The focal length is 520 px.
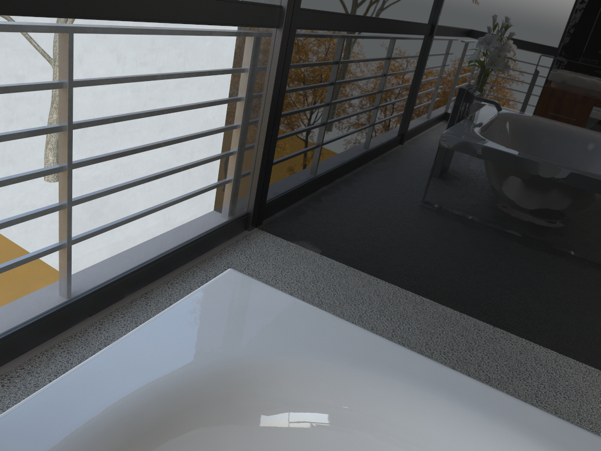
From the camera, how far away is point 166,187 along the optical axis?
3536 mm

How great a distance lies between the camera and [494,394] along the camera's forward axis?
1.06 m

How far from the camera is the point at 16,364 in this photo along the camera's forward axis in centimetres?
156

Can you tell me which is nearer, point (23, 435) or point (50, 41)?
point (23, 435)

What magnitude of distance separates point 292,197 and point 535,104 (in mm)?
1147

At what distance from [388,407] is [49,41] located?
259 cm

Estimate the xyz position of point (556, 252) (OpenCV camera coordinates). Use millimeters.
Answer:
(1015, 127, 2066)

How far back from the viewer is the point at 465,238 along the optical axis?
2.22 metres

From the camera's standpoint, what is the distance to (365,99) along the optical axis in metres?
2.24

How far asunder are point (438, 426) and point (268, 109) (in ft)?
5.67

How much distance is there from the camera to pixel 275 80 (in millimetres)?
2355

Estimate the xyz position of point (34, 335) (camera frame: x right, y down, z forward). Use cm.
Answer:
(-83, 36, 162)

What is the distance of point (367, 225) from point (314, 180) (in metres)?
0.33

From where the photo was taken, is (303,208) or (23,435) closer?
(23,435)

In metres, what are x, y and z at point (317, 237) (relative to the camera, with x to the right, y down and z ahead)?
(0.08, 0.08, 2.56)

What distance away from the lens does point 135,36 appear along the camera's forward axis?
3.14 metres

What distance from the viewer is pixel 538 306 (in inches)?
85.0

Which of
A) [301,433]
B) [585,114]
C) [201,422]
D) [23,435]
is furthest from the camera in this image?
[585,114]

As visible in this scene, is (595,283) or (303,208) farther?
(303,208)

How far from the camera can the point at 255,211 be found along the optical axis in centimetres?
264

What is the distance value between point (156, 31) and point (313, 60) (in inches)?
114

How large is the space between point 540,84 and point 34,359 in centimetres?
196

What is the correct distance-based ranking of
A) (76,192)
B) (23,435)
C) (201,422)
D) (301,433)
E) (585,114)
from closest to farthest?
(23,435), (201,422), (301,433), (585,114), (76,192)
